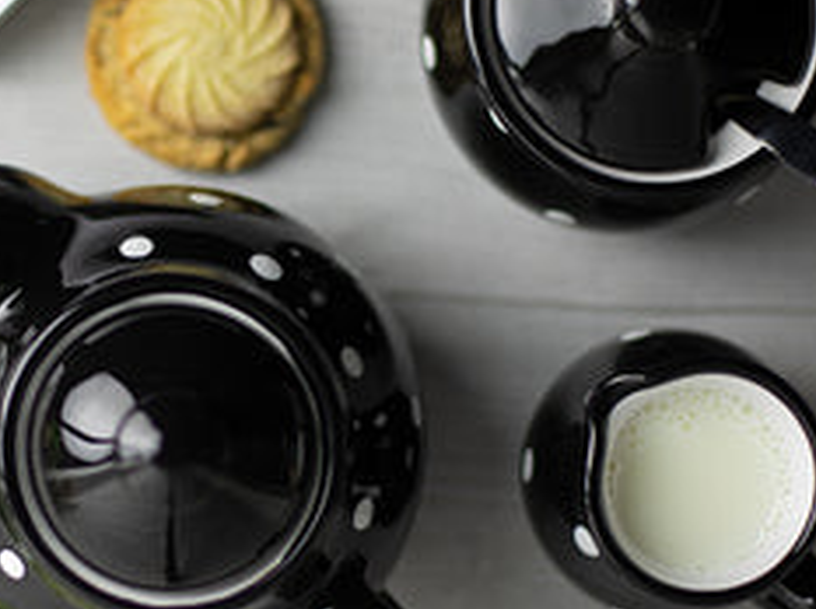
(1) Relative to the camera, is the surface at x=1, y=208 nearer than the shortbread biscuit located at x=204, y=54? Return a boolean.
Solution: true
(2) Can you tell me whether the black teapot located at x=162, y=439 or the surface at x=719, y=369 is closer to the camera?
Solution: the black teapot located at x=162, y=439
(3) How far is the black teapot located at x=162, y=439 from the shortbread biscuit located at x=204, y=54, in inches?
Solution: about 6.4 inches
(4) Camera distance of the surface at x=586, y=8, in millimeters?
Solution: about 450 millimeters
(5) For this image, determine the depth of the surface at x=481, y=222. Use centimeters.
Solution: about 53.8 centimeters
